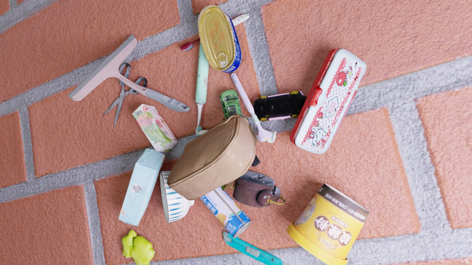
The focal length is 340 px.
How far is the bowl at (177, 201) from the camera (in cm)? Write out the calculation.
Edges: (170, 171), (178, 220)
Real span ≈ 11.5 cm
Apparent span = √((178 - 170)² + (220 - 171)²) = 50 px
Distance from the camera = focal length × real span / apparent span = 340 × 11.5 / 50 = 78.2 cm
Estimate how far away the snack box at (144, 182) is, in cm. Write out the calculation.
Edges: (153, 149), (128, 224)
Real span ≈ 18.6 cm
Apparent span = √((153 - 128)² + (224 - 149)²) = 79 px
Distance from the camera = focal length × real span / apparent span = 340 × 18.6 / 79 = 80.1 cm
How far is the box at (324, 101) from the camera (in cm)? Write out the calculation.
Edges: (351, 52), (304, 150)
Real span ≈ 20.8 cm
Apparent span = √((351 - 304)² + (150 - 52)²) = 109 px
Distance from the camera = focal length × real span / apparent span = 340 × 20.8 / 109 = 64.9 cm
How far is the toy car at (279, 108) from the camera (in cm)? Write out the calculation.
Edges: (253, 108), (305, 100)
Real span ≈ 11.0 cm
Apparent span = √((305 - 253)² + (108 - 100)²) = 53 px
Distance from the camera = focal length × real span / apparent span = 340 × 11.0 / 53 = 70.6 cm
